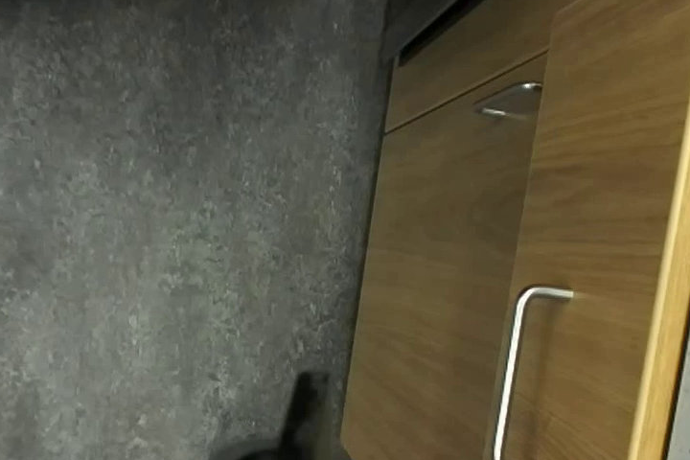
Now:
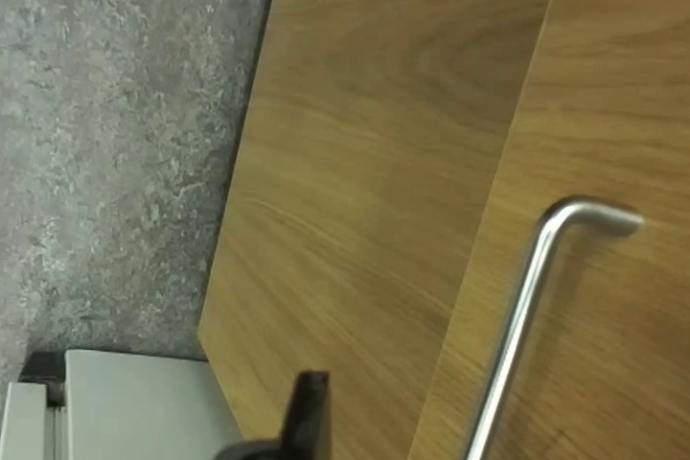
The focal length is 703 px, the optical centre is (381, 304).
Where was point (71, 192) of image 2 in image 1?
[238, 336]
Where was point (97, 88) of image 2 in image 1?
[254, 257]
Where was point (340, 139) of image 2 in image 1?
[432, 272]
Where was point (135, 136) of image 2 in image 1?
[282, 289]
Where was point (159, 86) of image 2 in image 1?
[298, 250]
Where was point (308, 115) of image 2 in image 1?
[409, 258]
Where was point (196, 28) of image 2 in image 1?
[323, 203]
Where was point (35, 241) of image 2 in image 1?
[213, 377]
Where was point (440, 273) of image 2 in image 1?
[500, 350]
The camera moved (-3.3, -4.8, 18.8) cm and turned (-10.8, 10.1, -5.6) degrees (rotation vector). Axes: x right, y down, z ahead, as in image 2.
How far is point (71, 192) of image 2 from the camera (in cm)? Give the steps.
In image 1: (238, 336)
Lens distortion: small
With the camera's turn undone = (238, 336) rotated by (10.8, -10.1, 5.6) degrees = (104, 179)
Disparity in x = 104 − 71 = 33 px
Pixels from centre = 104 − 381 = -277 px
Depth = (focal length × move right − pixels from centre × move ahead) / disparity = (703 × (-3.3) − (-277) × 18.8) / 33 = (-2319.9 − (-5207.6)) / 33 = 2887.7 / 33 = 87.5 cm
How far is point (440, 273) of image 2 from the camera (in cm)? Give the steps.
In image 1: (500, 350)
Lens distortion: small
With the camera's turn undone = (500, 350) rotated by (10.8, -10.1, 5.6) degrees = (377, 222)
Disparity in x = 377 − 440 = -63 px
Pixels from centre = 377 − 381 = -4 px
Depth = (focal length × move right − pixels from centre × move ahead) / disparity = (703 × (-3.3) − (-4) × 18.8) / (-63) = (-2319.9 − (-75.2)) / (-63) = -2244.7 / (-63) = 35.6 cm
